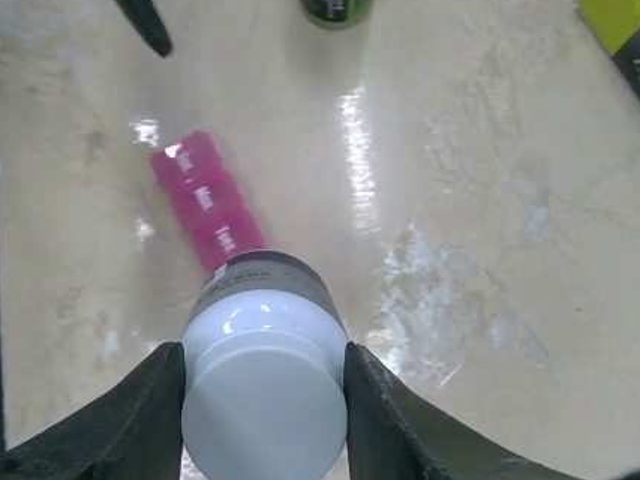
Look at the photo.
How much distance separates the camera from the spot at (x=583, y=75)? Tell me briefly.
About 39.5 cm.

Let me know the depth of the spot at (x=516, y=90). Tell me briefly.
Somewhere near 39.3 cm.

How far from the camera would you say the spot at (x=71, y=342) is? Tell me briefly.
About 35.7 cm.

